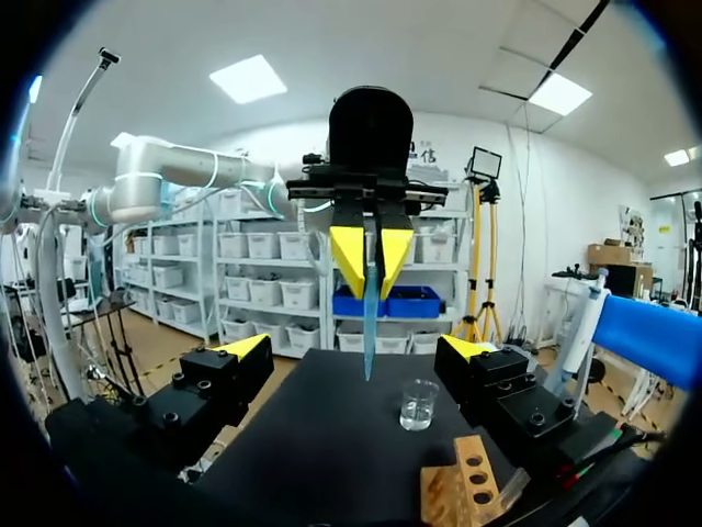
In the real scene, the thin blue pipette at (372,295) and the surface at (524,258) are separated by 2.71 m, point to point.
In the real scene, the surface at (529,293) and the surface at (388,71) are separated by 2.71 m, point to point.
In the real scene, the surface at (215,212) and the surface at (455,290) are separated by 2.54 m, point to point.
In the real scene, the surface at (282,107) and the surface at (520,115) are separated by 2.72 m, point to point.
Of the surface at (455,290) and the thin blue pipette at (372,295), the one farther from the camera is the surface at (455,290).
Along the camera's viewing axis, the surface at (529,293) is 2.08 m out.
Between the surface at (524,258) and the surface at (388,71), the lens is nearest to the surface at (388,71).
